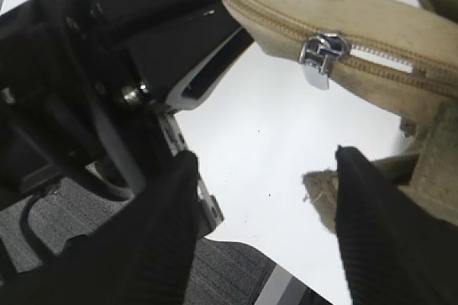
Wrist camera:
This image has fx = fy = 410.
### to reach the zipper at pixel column 370, row 61 the gripper should move how much each direction in its frame
A) right by 3.2 cm, down by 3.0 cm and forward by 1.9 cm
B) left by 3.2 cm, up by 3.0 cm and forward by 1.9 cm
C) right by 3.2 cm, up by 3.0 cm and forward by 1.9 cm
D) left by 3.2 cm, down by 3.0 cm and forward by 1.9 cm
C)

